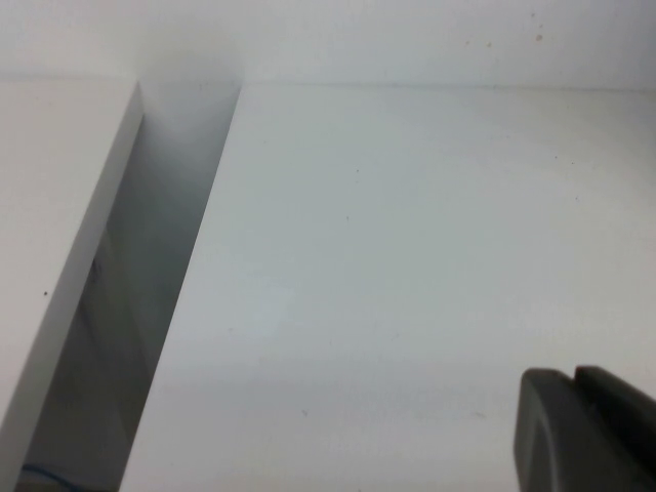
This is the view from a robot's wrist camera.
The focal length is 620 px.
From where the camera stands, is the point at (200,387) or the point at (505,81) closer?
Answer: point at (200,387)
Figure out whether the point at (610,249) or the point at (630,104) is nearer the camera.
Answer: point at (610,249)
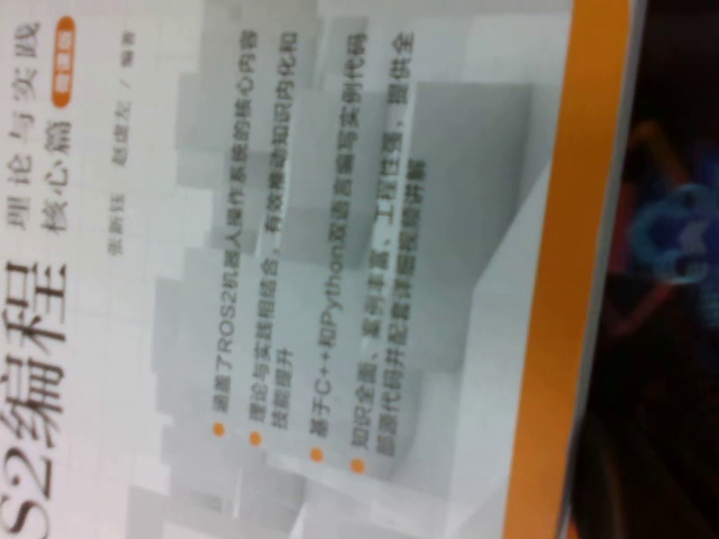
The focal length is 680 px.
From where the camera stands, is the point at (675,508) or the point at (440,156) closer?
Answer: point at (675,508)
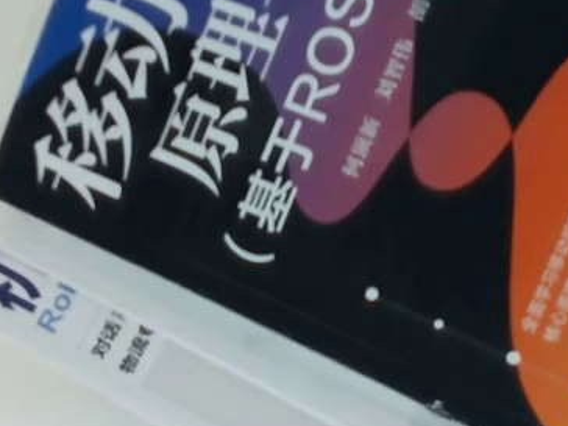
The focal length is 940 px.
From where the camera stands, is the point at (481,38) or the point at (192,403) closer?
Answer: point at (481,38)
